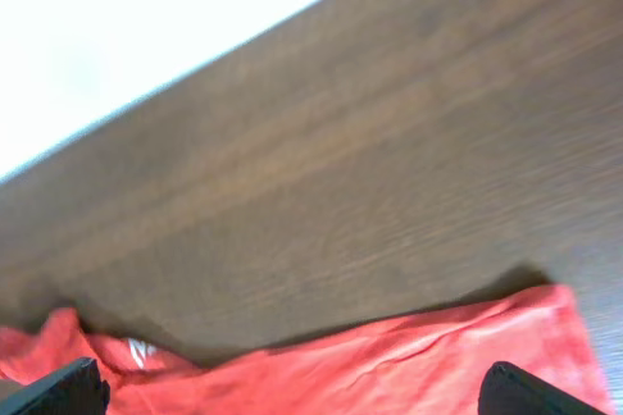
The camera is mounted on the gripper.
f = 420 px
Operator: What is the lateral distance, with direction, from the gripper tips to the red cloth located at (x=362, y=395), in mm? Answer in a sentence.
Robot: The lateral move that lines the hand up with the red cloth located at (x=362, y=395) is 61 mm right.
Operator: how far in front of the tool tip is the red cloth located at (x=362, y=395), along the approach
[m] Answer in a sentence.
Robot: The approach-axis offset between the TCP and the red cloth located at (x=362, y=395) is 0.20 m.
